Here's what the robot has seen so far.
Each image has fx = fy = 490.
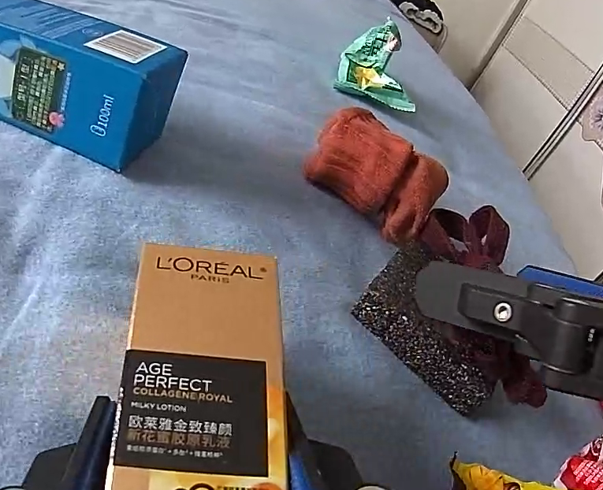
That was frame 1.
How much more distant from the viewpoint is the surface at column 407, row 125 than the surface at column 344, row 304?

7.8 in

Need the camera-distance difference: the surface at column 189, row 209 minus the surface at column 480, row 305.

1.9 in

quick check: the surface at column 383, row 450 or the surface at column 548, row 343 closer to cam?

The surface at column 548, row 343

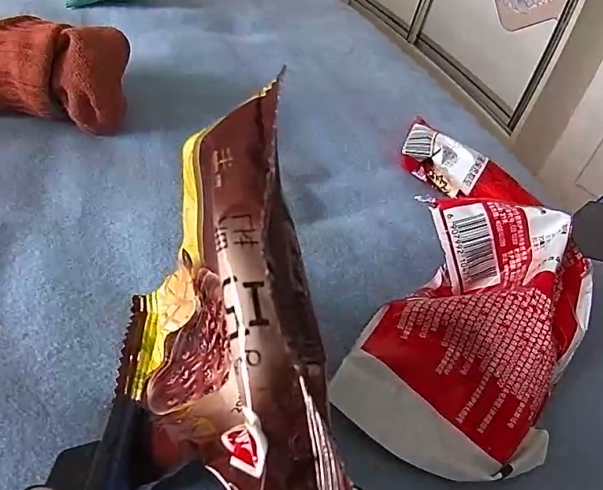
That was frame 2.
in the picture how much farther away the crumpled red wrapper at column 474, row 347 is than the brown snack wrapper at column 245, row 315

2.3 in

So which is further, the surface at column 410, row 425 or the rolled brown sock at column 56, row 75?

The rolled brown sock at column 56, row 75

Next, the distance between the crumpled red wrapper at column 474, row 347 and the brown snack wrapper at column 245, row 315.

3.4 in

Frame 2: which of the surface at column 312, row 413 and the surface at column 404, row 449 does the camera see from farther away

The surface at column 404, row 449

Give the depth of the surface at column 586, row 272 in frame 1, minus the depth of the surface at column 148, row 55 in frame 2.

44.5 in

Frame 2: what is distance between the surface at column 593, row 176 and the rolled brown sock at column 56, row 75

62.0 in

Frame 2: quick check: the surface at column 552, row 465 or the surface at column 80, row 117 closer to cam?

The surface at column 552, row 465

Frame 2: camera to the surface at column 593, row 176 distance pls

52.8 in

